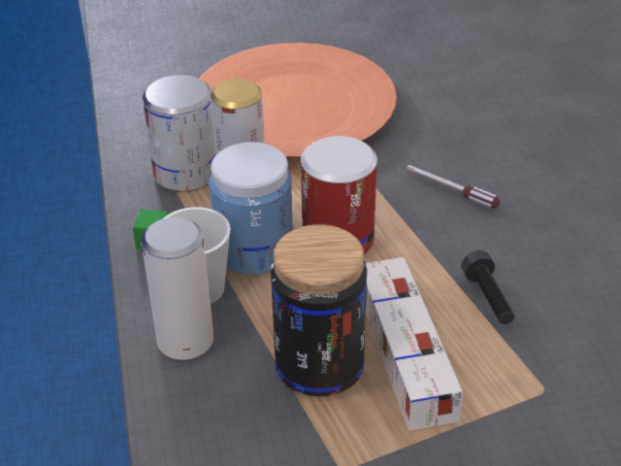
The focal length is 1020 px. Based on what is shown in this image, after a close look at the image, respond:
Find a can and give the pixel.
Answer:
(179, 132)

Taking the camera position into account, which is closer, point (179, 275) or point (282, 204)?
point (179, 275)

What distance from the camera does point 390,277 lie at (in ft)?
3.168

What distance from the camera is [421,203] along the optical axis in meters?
1.112

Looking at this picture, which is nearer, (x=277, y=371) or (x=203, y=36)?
(x=277, y=371)

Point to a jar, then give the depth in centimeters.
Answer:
(319, 310), 83.0 centimeters

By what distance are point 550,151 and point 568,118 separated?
73mm

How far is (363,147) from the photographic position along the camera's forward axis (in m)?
1.004

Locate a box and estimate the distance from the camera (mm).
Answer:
(410, 347), 898 mm

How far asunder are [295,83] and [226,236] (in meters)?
0.390

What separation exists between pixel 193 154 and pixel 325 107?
0.219 m

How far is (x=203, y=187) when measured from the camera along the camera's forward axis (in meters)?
1.137

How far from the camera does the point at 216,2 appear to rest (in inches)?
57.69

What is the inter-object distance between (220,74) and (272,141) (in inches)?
5.93

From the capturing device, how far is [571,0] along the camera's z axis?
1451 mm

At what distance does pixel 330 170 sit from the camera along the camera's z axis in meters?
0.976

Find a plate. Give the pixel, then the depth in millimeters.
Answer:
(311, 92), 1274 millimeters

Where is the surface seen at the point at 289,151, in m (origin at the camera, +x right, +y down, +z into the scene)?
(-0.024, -0.092, 1.158)

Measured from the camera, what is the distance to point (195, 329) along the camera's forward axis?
0.916m

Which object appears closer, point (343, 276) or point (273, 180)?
point (343, 276)

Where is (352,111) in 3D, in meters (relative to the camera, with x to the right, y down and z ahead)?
(0.051, -0.147, 1.240)
